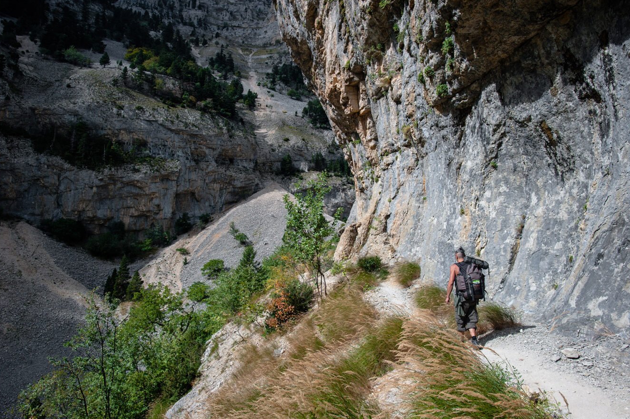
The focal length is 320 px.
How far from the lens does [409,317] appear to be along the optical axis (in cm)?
461

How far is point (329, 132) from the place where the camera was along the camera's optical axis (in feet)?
204

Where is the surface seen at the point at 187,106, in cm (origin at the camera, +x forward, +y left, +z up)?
(4806, 1890, 1521)

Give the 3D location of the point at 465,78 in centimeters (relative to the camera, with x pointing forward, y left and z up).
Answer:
(766, -356, 309)

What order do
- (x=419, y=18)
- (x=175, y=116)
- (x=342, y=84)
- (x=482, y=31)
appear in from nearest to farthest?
(x=482, y=31), (x=419, y=18), (x=342, y=84), (x=175, y=116)

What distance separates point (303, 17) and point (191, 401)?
1723 cm

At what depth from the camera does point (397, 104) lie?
12.0 metres

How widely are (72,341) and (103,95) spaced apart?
4361 cm

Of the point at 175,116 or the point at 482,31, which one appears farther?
the point at 175,116

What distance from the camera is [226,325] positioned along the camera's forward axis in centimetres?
1113

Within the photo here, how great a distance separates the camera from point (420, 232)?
1058 cm

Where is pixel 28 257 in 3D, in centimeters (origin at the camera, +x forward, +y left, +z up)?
(2916, 2583, -434)

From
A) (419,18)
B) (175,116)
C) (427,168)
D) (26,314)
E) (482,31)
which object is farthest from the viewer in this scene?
(175,116)

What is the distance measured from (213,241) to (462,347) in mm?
35639

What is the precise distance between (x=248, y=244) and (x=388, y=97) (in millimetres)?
26002

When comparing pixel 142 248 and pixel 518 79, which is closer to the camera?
pixel 518 79

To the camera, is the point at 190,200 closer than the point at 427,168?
No

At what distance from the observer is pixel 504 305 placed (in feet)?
19.2

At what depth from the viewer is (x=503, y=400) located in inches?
88.2

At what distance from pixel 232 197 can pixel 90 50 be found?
1704 inches

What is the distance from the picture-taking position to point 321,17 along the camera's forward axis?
1548 cm

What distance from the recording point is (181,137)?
1726 inches

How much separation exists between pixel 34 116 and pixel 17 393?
3337cm
